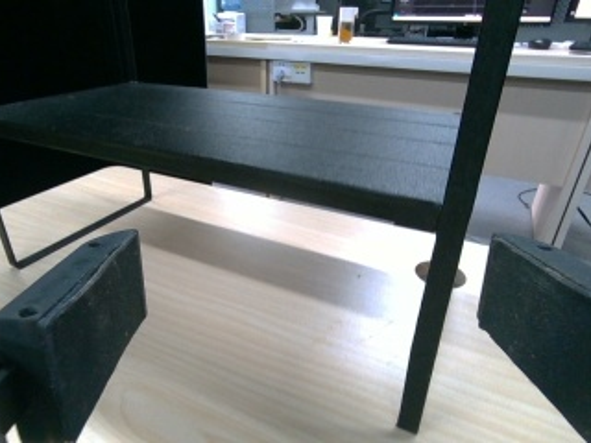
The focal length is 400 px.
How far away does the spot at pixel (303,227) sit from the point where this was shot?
16.7 inches
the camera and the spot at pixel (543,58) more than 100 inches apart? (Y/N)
N
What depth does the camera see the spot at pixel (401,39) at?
53.0 inches
